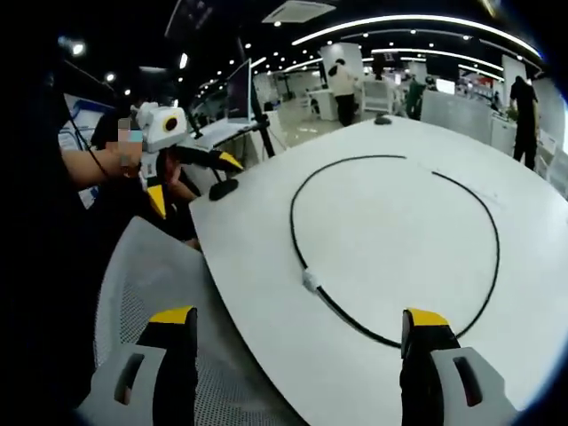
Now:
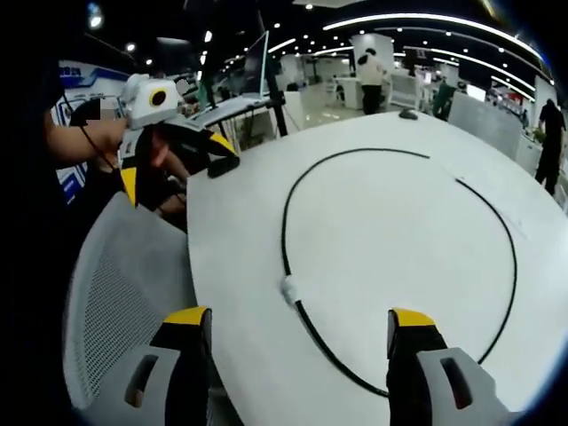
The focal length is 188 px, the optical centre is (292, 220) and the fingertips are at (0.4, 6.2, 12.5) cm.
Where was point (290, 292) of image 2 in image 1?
[311, 280]
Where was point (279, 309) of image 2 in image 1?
[301, 297]
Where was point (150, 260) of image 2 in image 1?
[173, 277]
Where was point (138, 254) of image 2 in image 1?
[162, 272]
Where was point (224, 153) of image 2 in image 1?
[234, 170]
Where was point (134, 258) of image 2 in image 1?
[159, 276]
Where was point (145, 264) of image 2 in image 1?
[169, 280]
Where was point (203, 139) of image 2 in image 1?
[213, 159]
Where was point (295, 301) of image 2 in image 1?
[317, 287]
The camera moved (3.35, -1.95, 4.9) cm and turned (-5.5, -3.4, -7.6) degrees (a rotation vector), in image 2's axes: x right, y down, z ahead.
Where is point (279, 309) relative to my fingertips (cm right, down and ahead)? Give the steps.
Match in image 1: (301, 297)
Lens distortion: small
With the camera's turn undone = (301, 297) rotated by (5.5, 3.4, 7.6) degrees = (303, 278)
Shift in y = 278 - 309 = -31 px
Pixels from centre = 278 - 220 = 58 px
Depth = (focal length · move down - pixels from centre · move ahead) / shift = (188 · (-1.95) - 58 · 4.9) / (-31) = (-366.6 - 284.2) / (-31) = -650.8 / (-31) = 21.0 cm
Right of the camera ≈ -1.6 cm
Down from the camera ≈ 10.8 cm
Offset = (right, down, depth) - fingertips = (-1.6, 10.8, 21.0) - (0.4, 6.2, 12.5) = (-2.0, 4.6, 8.5) cm
If I closed now, would that point be between the fingertips? no
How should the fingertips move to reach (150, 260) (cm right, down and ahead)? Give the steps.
Match in image 1: (173, 277)
Lens distortion: too large to triangulate
Depth by eye ≈ 23.3 cm
Right of the camera ≈ -22.7 cm
Down from the camera ≈ 6.4 cm
Offset = (right, down, depth) - fingertips = (-22.7, 6.4, 23.3) - (0.4, 6.2, 12.5) = (-23.1, 0.2, 10.8) cm
If I closed now, would that point be between the fingertips? no
